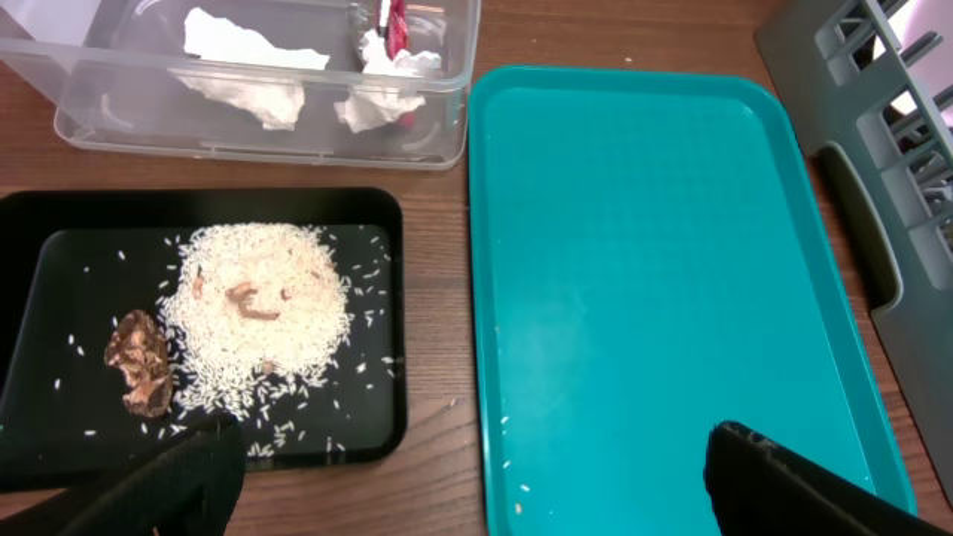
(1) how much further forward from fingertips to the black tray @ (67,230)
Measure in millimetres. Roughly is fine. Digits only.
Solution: 252
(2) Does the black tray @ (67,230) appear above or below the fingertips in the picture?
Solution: Above.
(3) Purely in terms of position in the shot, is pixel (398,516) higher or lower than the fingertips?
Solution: Lower.
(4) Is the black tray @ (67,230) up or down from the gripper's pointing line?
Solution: down
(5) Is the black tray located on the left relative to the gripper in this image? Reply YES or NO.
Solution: YES.
